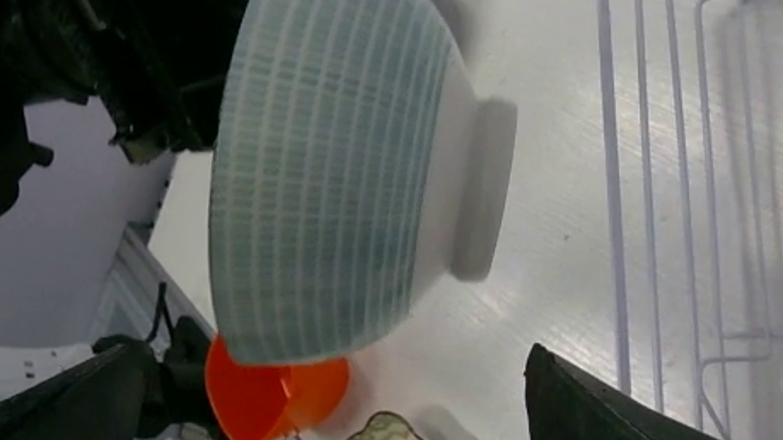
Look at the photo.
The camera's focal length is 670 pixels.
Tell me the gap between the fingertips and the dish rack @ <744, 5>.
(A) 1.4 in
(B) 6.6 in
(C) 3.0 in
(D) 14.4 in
D
